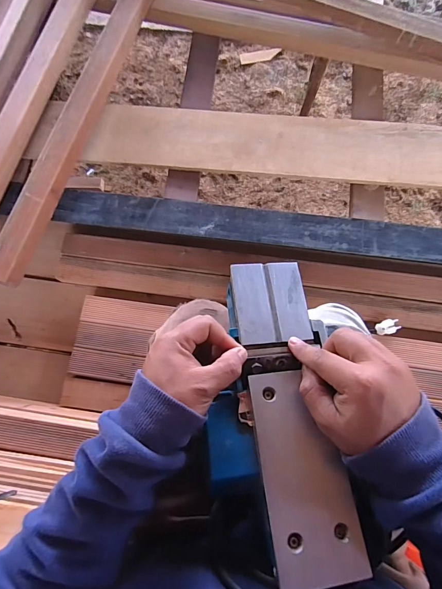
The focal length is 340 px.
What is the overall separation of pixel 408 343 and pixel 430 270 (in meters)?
0.22

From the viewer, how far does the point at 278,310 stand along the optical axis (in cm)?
34.3

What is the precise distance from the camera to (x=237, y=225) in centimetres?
90.2

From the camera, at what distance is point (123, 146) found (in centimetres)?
94.1

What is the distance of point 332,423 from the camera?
0.27m

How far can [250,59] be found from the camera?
7.495 feet

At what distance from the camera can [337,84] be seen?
2205 mm

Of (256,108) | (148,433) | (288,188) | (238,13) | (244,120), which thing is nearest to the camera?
(148,433)

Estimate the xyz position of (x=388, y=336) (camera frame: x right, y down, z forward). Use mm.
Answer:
(436, 110, 861)

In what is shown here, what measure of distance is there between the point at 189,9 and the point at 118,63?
36.4 cm

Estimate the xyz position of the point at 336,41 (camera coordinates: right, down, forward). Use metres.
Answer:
(0.363, -0.791, 1.067)

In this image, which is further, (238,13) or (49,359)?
(238,13)

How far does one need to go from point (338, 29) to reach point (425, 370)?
3.370ft

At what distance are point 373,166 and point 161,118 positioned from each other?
606 mm

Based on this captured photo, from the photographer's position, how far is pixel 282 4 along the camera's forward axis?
3.402 feet

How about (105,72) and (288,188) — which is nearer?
(105,72)

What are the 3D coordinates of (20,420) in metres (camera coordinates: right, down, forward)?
(-0.458, 0.290, 0.768)

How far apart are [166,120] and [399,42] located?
0.72 meters

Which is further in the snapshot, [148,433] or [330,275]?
[330,275]

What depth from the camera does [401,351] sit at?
86.1 centimetres

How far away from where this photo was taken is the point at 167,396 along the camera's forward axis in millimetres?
266

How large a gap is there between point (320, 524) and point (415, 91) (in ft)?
8.99

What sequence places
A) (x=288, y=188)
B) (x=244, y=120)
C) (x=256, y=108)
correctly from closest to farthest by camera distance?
(x=244, y=120) → (x=288, y=188) → (x=256, y=108)
